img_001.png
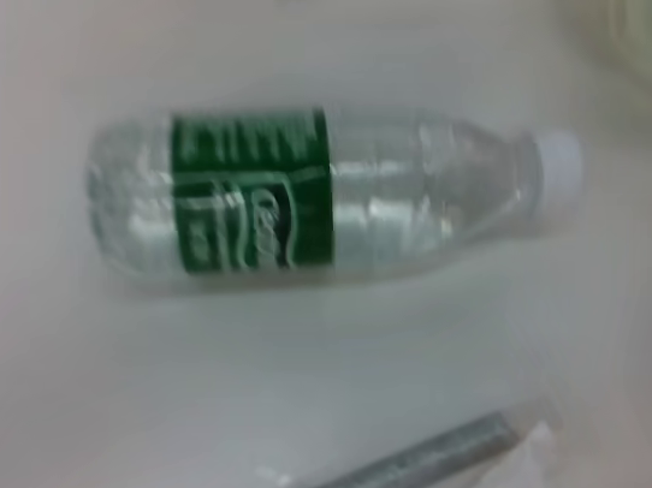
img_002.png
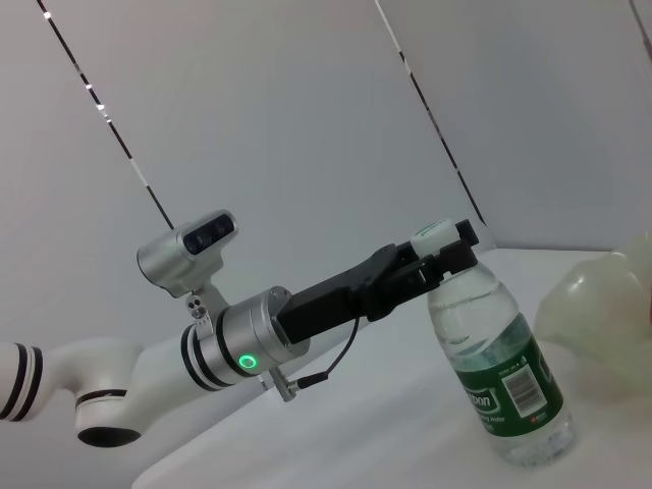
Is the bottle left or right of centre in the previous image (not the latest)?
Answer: Left
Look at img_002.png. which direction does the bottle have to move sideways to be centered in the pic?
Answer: Left
